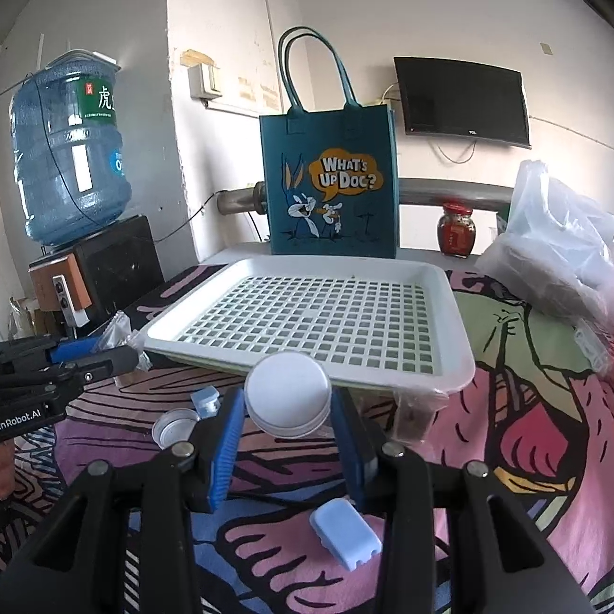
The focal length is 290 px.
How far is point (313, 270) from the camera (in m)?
0.425
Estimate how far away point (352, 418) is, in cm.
9.5
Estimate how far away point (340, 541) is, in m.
0.105
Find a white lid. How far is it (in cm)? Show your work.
Location: (287, 388)
Edges: (288, 351), (288, 438)
Apparent size = 438 - 351 = 87 px
True size: about 3.9 cm
Depth = focal length * true size / apparent size = 290 * 3.9 / 87 = 13.0 cm
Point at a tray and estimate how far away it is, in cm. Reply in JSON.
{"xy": [381, 325], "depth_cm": 29.1}
